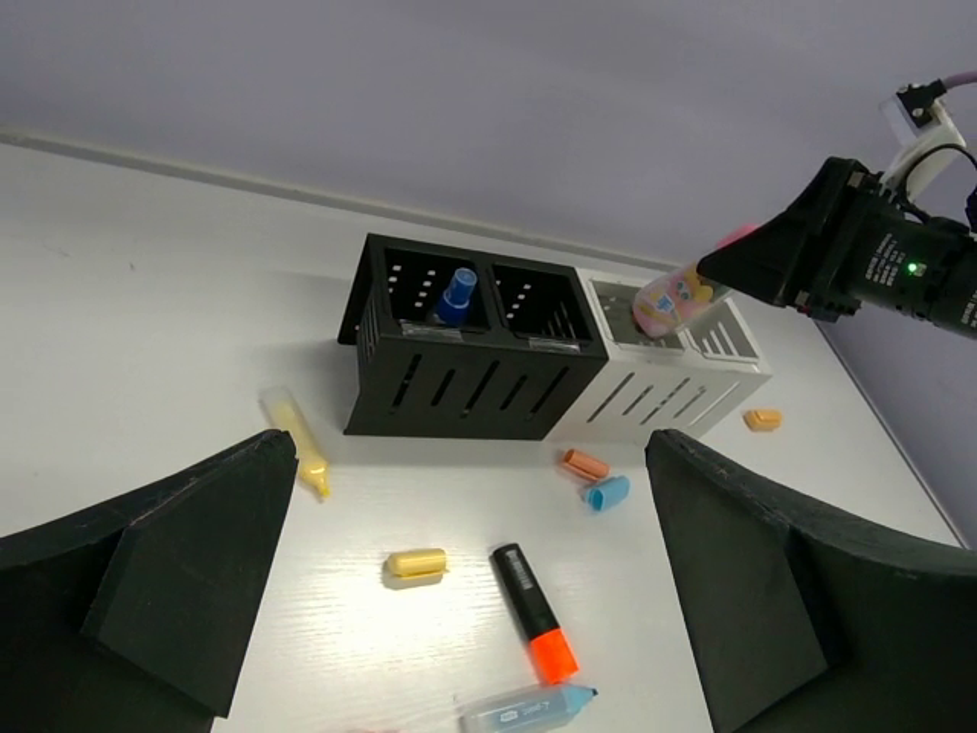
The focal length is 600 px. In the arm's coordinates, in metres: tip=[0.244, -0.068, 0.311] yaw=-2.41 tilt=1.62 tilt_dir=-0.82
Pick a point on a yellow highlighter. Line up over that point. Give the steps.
Yellow highlighter: pixel (280, 405)
Spot straight below the gripper: (306, 713)
Error right in the image ≈ -0.065 m
Error up in the image ≈ 0.212 m
Image right, in the arm's axes = (cos(yaw), sin(yaw)) = (cos(-2.41), sin(-2.41)) = (-0.744, -0.668)
Image up, in the arm's axes = (-sin(yaw), cos(yaw)) = (0.668, -0.744)
Move = error right · image right + error up · image up = -0.065 · (-0.744, -0.668) + 0.212 · (0.668, -0.744) = (0.190, -0.114) m
Target = tip + move = (0.244, -0.068) + (0.190, -0.114) = (0.434, -0.182) m
Distance to move = √(0.190² + (-0.114)²) = 0.222 m
Lined up before moving (within 0.02 m)? 0.222 ≥ 0.02, so no
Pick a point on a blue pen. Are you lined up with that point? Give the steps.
Blue pen: pixel (538, 709)
Spot straight below the gripper: (306, 713)
Error right in the image ≈ 0.151 m
Error up in the image ≈ 0.012 m
Image right, in the arm's axes = (cos(yaw), sin(yaw)) = (cos(-2.41), sin(-2.41)) = (-0.744, -0.668)
Image up, in the arm's axes = (-sin(yaw), cos(yaw)) = (0.668, -0.744)
Move = error right · image right + error up · image up = 0.151 · (-0.744, -0.668) + 0.012 · (0.668, -0.744) = (-0.104, -0.110) m
Target = tip + move = (0.244, -0.068) + (-0.104, -0.110) = (0.140, -0.178) m
Distance to move = √((-0.104)² + (-0.110)²) = 0.151 m
Lined up (within 0.02 m)? 0.151 ≥ 0.02, so no
